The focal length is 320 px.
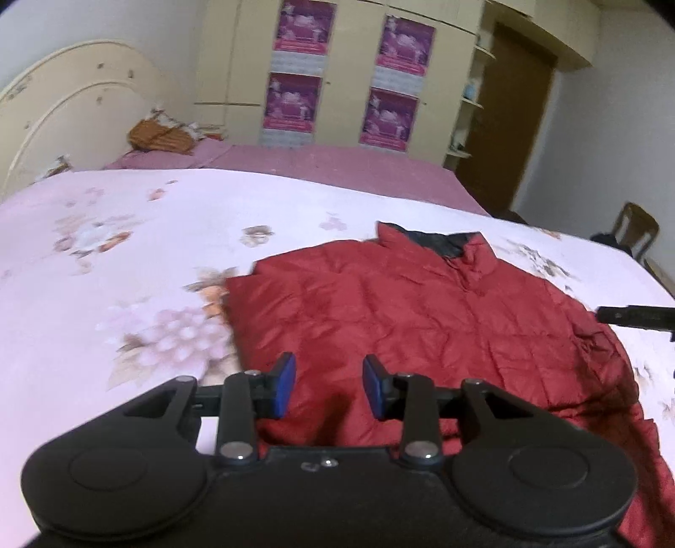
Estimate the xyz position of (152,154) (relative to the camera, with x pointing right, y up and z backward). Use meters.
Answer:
(-0.890, 0.658, -1.259)

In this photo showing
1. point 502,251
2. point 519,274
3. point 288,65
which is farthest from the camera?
point 288,65

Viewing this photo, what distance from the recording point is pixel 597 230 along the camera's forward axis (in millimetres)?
1879

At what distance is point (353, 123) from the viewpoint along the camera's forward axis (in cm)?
209.1

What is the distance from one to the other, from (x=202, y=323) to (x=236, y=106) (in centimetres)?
224.9

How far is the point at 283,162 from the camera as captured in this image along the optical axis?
1484 mm

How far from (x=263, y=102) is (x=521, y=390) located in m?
2.344

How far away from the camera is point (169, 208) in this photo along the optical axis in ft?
1.284

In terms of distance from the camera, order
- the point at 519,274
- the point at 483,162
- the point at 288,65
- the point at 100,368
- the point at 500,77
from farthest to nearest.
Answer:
the point at 483,162 > the point at 500,77 > the point at 288,65 > the point at 519,274 > the point at 100,368

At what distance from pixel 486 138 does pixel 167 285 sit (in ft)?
10.278

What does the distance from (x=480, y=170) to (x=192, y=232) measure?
3.093 m

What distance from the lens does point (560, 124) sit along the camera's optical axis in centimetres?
220.2

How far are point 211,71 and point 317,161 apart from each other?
1.247 meters

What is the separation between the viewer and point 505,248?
0.501 meters

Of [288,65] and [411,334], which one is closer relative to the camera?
[411,334]

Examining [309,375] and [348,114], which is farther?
[348,114]

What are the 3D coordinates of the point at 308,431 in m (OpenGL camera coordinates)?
(-0.014, -0.082, -0.166)

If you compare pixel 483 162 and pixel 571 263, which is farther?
pixel 483 162

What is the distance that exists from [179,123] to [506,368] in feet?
6.139

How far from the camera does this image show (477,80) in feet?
7.090

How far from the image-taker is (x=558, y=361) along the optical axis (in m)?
0.245

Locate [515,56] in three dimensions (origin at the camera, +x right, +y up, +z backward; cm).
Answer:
(172.2, 218.1, -196.8)

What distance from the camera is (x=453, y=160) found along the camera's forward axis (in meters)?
2.658
